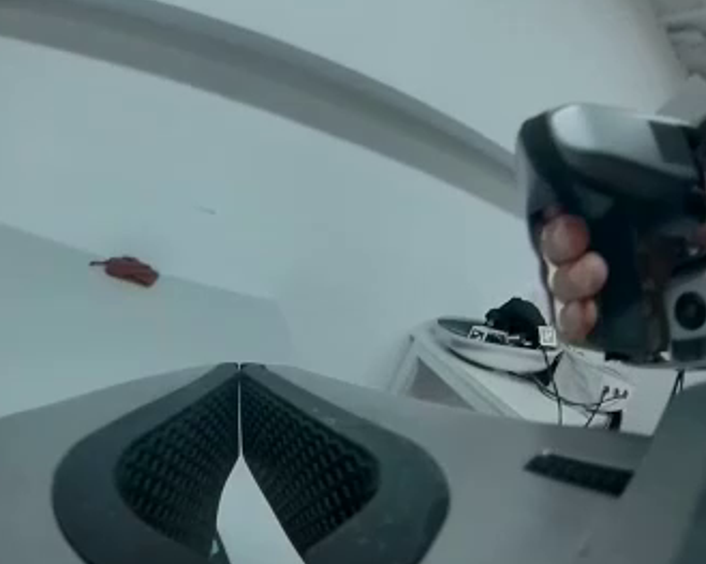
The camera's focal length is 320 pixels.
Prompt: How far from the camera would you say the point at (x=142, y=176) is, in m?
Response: approximately 0.67 metres

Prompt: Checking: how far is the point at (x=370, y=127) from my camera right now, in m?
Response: approximately 0.89 metres

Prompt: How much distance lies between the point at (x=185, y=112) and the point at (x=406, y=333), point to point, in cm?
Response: approximately 102 centimetres

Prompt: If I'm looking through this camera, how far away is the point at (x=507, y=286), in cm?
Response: approximately 138 centimetres

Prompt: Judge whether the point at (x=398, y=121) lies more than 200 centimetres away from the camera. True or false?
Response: false

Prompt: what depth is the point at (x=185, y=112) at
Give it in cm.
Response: approximately 66 centimetres

